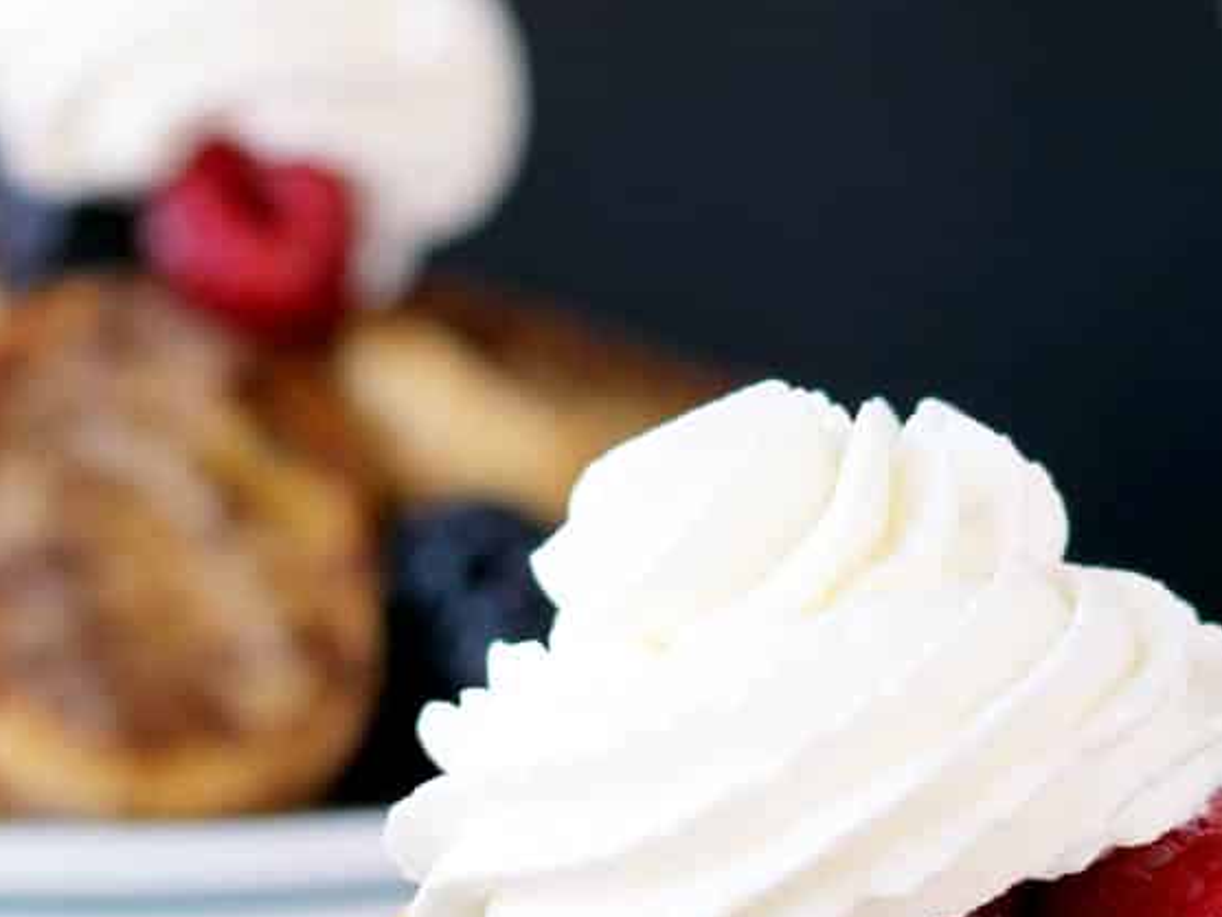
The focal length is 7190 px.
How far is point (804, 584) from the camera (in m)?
0.550
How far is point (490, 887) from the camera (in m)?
0.544
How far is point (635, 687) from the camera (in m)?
0.545
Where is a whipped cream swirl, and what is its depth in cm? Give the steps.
Position in the image: (810, 709)
Opposite edges: (391, 828), (1181, 606)
Size in pixels = √((1181 − 391)² + (828 − 606)²) = 821 px
True size ≈ 6.2 cm
Distance = focal length × true size / size in pixels = 7190 × 6.2 / 821 = 54.3 cm
